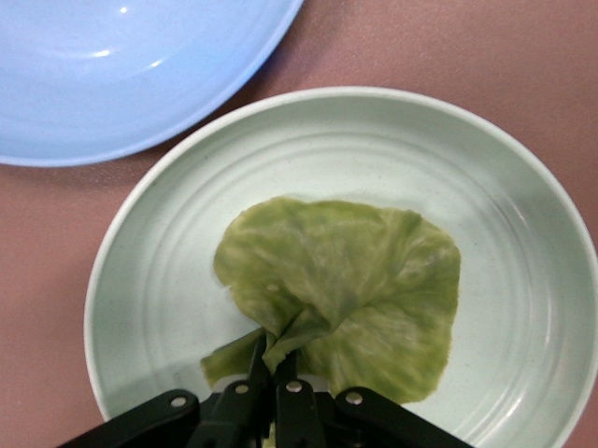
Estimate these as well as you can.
> Depth reading at the plate seen at [168, 308] (centimetres)? Use a full sentence.
The distance from the camera to the plate seen at [168, 308] comes out to 15.4 cm.
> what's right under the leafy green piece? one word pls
Plate
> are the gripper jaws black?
Yes, the gripper jaws are black.
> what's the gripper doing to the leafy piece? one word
Grasping
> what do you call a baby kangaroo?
A joey
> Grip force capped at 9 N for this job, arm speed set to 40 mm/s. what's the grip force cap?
9 N
> So how far is the green leaf seen at [346, 289] from the point at [360, 356] (centimetres)? Answer in a sentence.
The estimated distance from the point at [360, 356] to the green leaf seen at [346, 289] is 2.9 cm.
